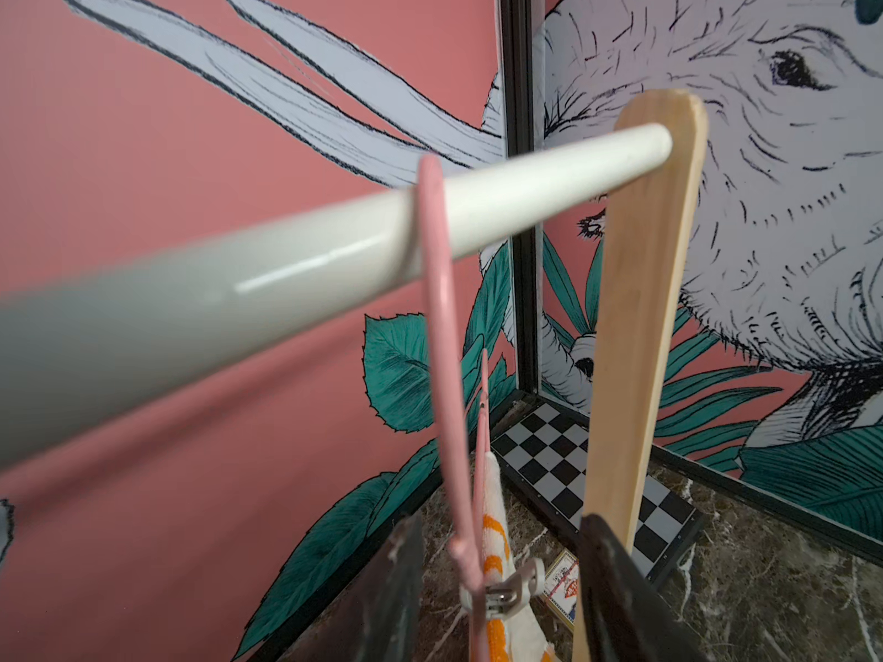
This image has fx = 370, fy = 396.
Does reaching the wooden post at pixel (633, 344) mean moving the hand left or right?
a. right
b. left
a

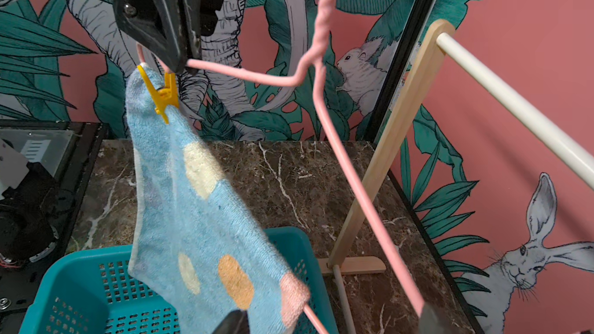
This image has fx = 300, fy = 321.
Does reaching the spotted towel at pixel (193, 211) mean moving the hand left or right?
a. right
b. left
b

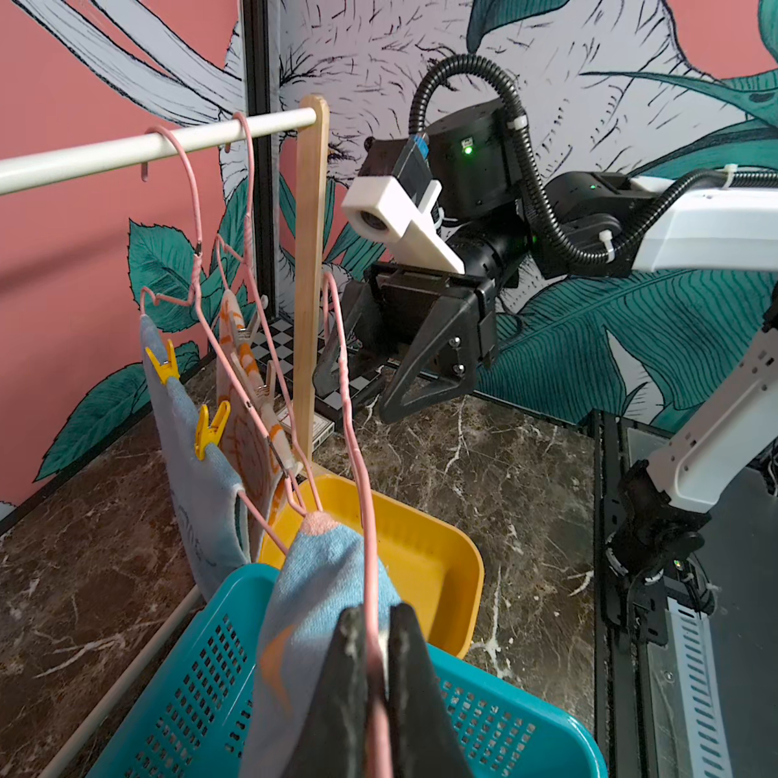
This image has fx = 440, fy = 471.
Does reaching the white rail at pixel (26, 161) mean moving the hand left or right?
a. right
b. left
b

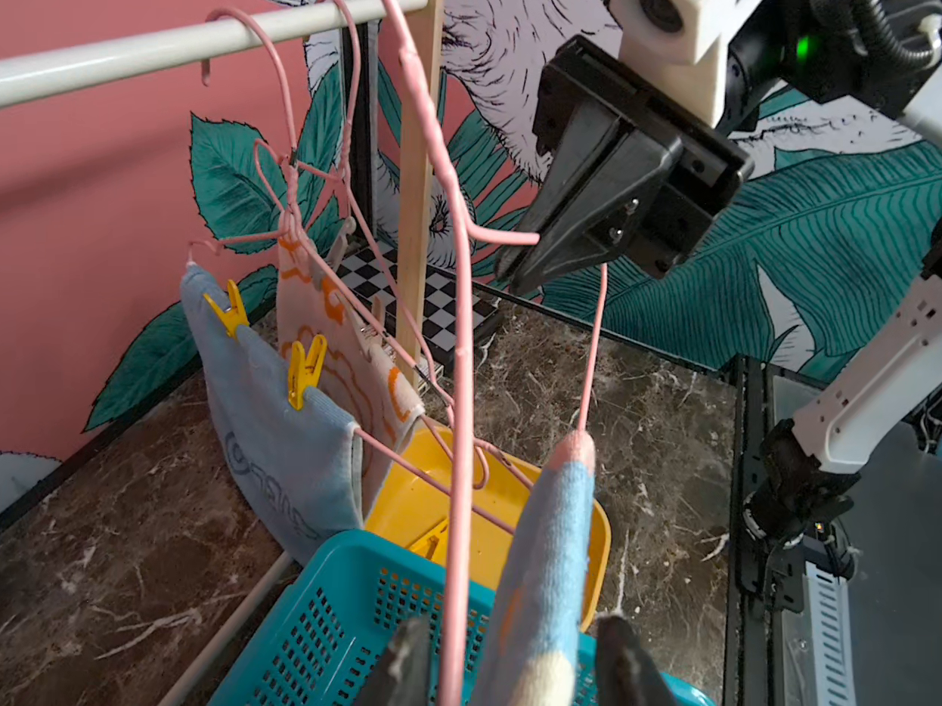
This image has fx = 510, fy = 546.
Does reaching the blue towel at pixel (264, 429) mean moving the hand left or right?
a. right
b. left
b

